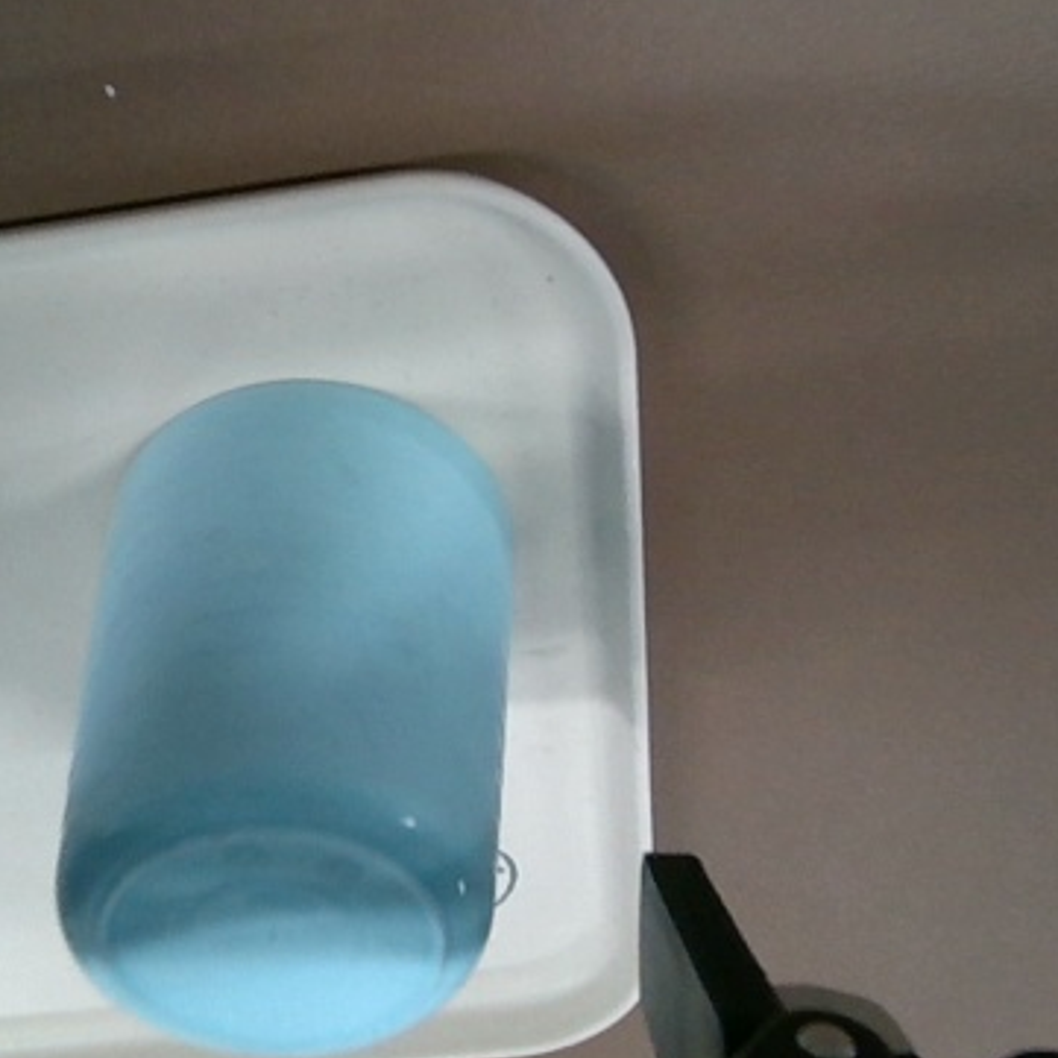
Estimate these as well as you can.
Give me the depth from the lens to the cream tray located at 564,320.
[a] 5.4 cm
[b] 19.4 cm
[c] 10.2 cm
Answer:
b
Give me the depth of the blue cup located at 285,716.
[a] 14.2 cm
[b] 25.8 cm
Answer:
a
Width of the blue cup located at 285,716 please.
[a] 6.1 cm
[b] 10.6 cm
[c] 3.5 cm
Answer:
a
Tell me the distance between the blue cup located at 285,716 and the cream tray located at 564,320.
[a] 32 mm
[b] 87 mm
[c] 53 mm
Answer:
b
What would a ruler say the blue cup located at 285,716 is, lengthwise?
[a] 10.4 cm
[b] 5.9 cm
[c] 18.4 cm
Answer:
a
